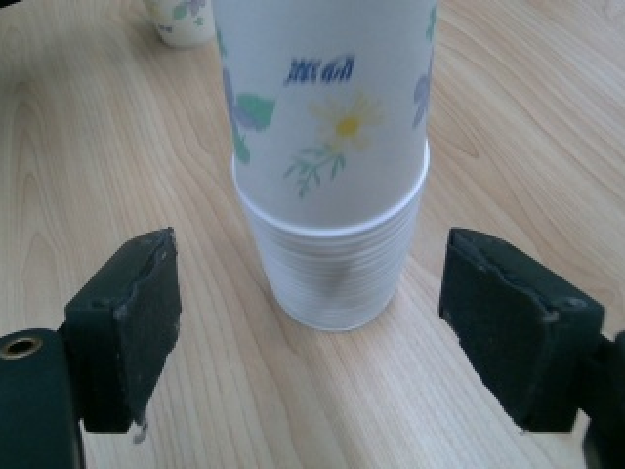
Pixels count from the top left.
Taking depth into account, what's the distance between point (325, 26) and point (481, 450) in cm?

18.9 centimeters

Taking depth into account, what's the distance between point (551, 182) and point (534, 286) in cm?

22.2 centimeters

Taking depth into account, what's the distance between point (239, 299) and point (377, 245) in cm?

10.6 centimeters

Of point (534, 286) and point (551, 182), is the latter farther from the camera? (Y/N)

Y

Which one is more in the foreground, point (239, 299) or point (481, 450)?

point (481, 450)

Which is nearer to the camera, would you say: point (325, 26) or point (372, 387)?

point (325, 26)

Find the distance between point (377, 245) and the camera. Use cm.

16.4 centimeters

